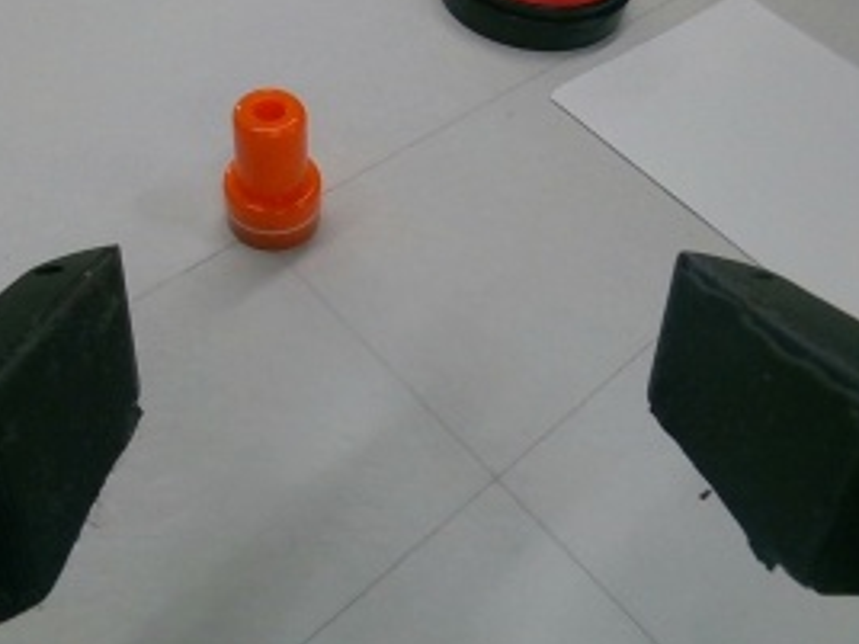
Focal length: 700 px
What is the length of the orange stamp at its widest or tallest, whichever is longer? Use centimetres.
4.0
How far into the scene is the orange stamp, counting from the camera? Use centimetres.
17.0
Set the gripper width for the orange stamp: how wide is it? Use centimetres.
2.4
